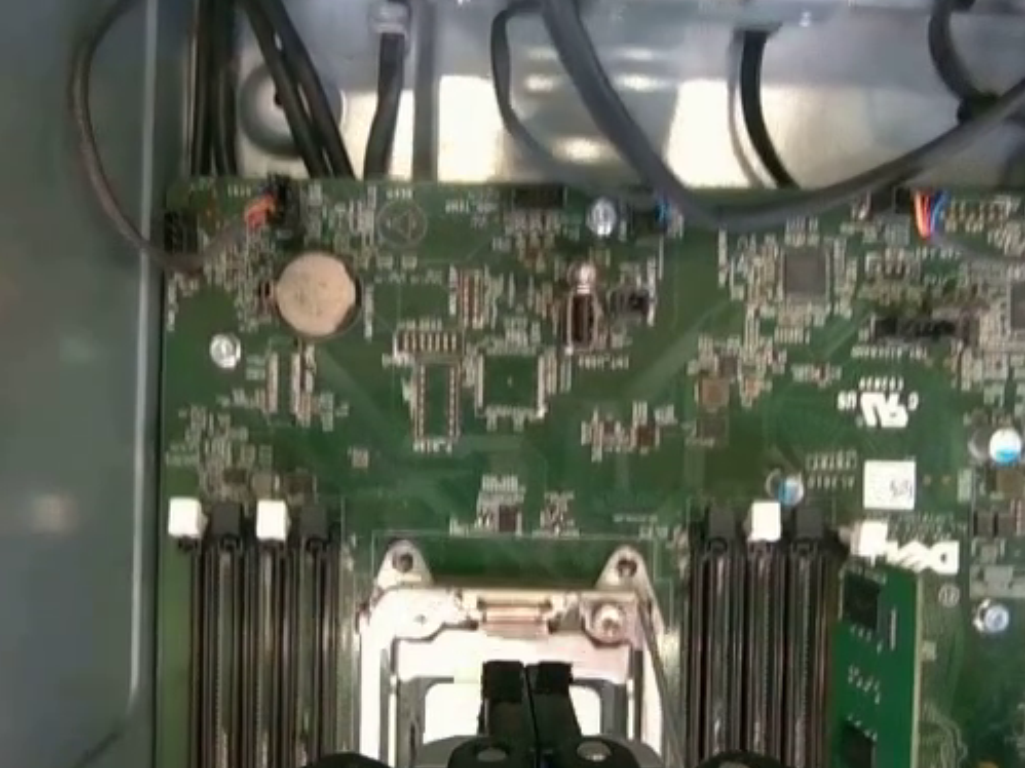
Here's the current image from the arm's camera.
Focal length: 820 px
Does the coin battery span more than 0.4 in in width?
Yes
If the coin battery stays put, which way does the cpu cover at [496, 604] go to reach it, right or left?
left
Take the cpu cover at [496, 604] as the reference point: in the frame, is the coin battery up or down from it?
up
